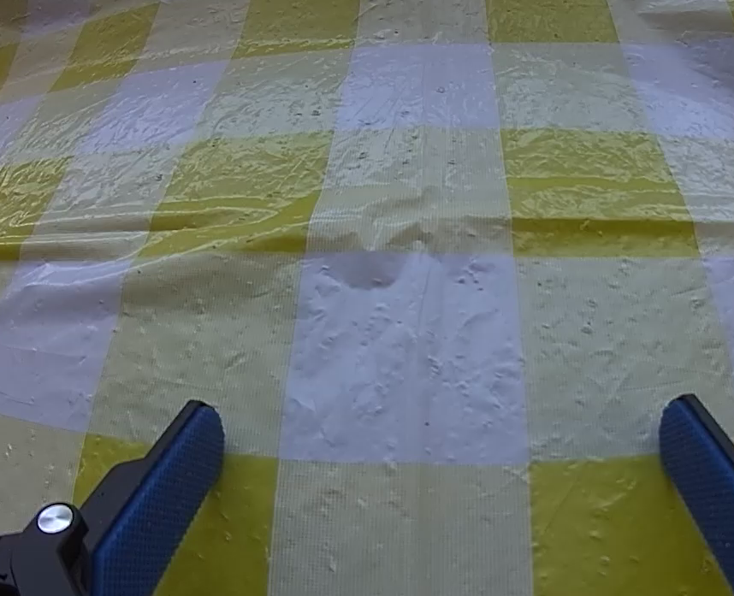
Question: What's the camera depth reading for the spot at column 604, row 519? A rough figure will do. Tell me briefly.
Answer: About 99 mm from the camera.

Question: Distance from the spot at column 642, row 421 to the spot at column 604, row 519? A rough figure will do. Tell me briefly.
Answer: 26 mm or so.

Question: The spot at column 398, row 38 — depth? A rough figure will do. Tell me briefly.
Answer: Somewhere near 202 mm.

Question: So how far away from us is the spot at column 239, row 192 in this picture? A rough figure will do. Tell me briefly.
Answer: The camera is 165 mm from the spot at column 239, row 192.

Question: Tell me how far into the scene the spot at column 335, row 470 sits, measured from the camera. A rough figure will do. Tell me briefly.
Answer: Its depth is about 115 mm.

